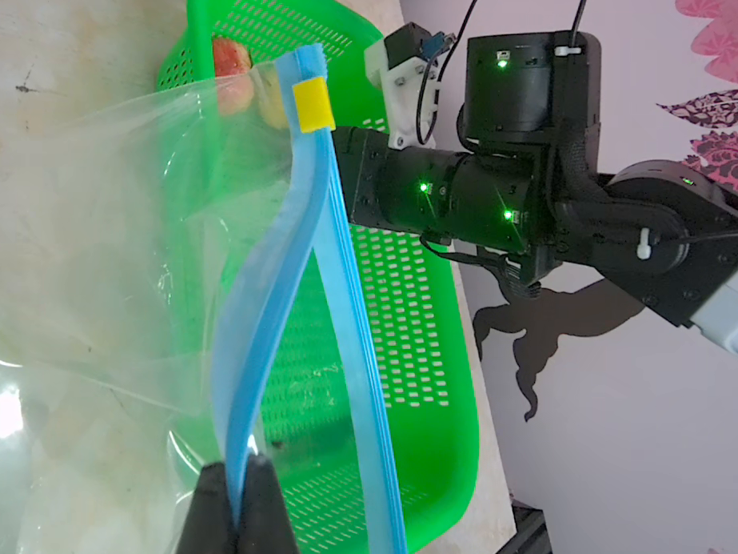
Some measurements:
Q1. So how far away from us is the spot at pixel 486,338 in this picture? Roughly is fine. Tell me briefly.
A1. Estimated at 32 inches.

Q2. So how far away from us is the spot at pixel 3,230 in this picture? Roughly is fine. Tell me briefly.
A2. Estimated at 10 inches.

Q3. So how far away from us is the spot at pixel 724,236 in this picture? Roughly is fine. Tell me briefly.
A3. Estimated at 12 inches.

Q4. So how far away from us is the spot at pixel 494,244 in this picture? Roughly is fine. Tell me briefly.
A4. Estimated at 14 inches.

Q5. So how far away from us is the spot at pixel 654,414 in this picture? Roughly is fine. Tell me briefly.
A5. Estimated at 29 inches.

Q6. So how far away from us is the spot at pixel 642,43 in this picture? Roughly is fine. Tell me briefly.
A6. Estimated at 27 inches.

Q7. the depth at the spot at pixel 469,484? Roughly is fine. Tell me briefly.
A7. Around 18 inches.

